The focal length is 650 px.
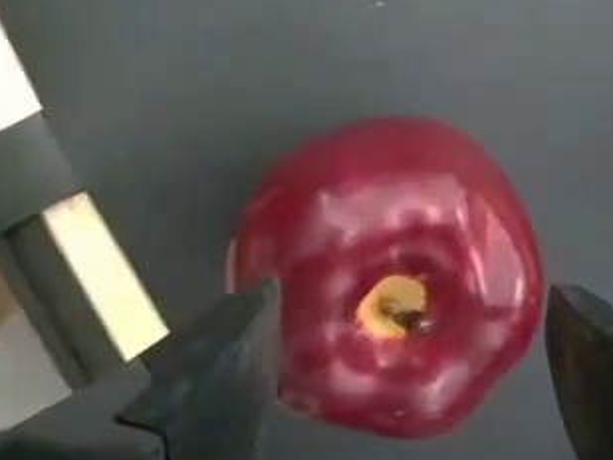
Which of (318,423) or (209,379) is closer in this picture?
(209,379)

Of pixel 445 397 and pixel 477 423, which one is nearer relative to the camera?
pixel 445 397

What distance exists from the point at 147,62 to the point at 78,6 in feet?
0.079

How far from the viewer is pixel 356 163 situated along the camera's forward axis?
12.5cm

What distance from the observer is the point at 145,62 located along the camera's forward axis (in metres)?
0.187

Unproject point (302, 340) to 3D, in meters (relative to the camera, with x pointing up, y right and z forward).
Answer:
(-0.020, 0.000, 0.121)

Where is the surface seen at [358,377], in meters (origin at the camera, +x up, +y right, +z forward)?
(-0.027, 0.010, 0.122)

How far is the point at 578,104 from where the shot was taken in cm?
18.6

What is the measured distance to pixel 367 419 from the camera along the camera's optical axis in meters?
0.125

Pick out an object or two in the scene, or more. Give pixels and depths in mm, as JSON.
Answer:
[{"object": "red apple", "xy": [387, 274], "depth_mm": 119}]

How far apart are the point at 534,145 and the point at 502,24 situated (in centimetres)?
3.7

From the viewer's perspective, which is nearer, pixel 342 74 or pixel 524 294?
pixel 524 294

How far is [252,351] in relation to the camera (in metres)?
0.086

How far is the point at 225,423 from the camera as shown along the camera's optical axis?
7.7 centimetres

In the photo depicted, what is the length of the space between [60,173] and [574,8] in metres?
0.157

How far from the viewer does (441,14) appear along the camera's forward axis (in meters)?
0.182

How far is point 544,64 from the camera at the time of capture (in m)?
0.184

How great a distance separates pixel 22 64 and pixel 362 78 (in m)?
0.096
